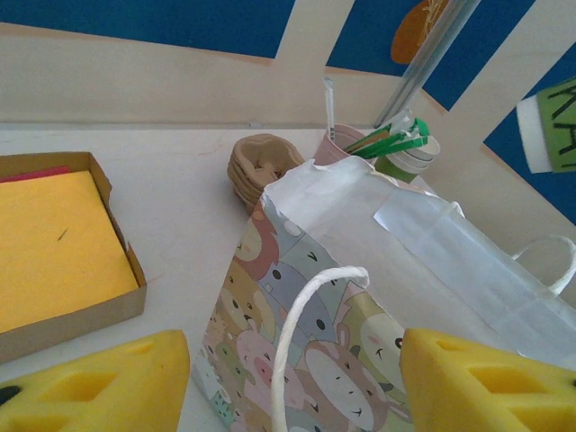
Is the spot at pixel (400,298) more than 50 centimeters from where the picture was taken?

No.

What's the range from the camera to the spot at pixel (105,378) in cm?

Around 7.1 centimeters.

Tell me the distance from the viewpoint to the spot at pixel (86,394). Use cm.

Around 7.2 centimeters.

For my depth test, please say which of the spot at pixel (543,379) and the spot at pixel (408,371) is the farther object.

The spot at pixel (408,371).

